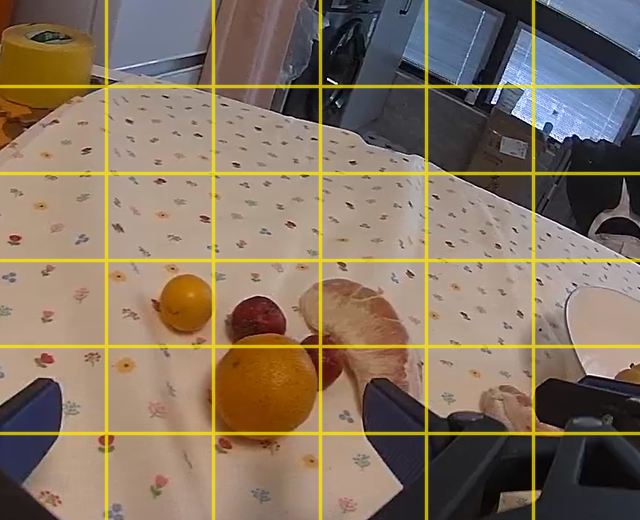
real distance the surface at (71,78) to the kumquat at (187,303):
25 cm
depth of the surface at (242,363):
20 cm
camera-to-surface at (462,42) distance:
266 cm
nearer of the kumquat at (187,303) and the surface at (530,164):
The kumquat at (187,303)
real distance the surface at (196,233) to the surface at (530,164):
236 cm
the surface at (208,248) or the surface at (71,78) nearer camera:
The surface at (208,248)
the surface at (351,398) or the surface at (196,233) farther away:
The surface at (196,233)
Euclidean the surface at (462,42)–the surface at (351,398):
278 cm
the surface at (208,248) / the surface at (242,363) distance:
12 cm
